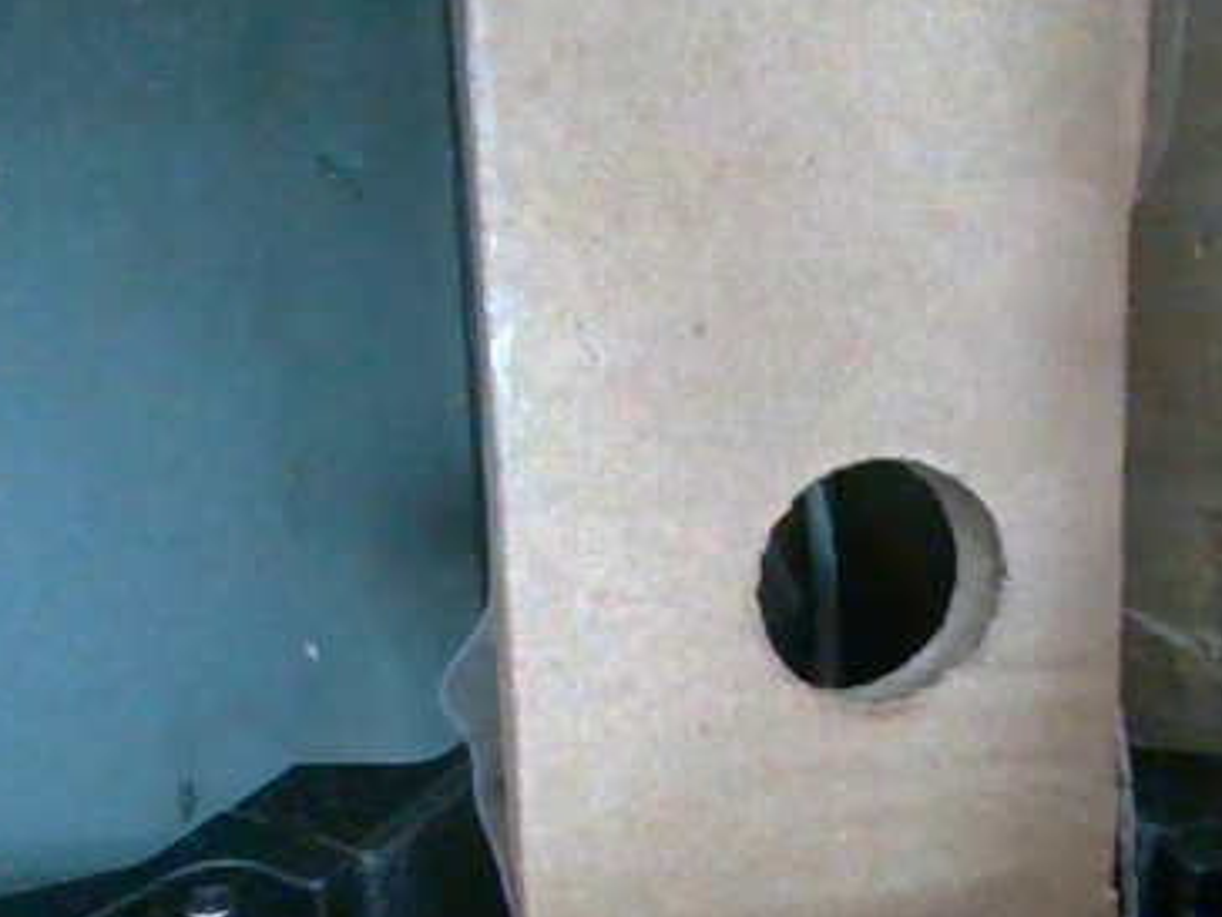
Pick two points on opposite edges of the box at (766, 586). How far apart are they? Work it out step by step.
Physical size ~ 5.1 cm
Edge pixels: (498, 586), (1119, 586)
Apparent size = 1119 - 498 = 621 px
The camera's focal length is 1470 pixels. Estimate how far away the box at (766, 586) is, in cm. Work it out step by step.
Depth = focal length * physical size / apparent size = 1470 * 5.1 / 621 = 12.1 cm
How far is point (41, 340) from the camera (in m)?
0.25
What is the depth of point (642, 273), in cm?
11.1
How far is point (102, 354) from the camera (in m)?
0.25
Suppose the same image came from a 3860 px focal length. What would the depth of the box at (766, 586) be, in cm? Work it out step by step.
Depth = focal length * physical size / apparent size = 3860 * 5.1 / 621 = 31.7 cm
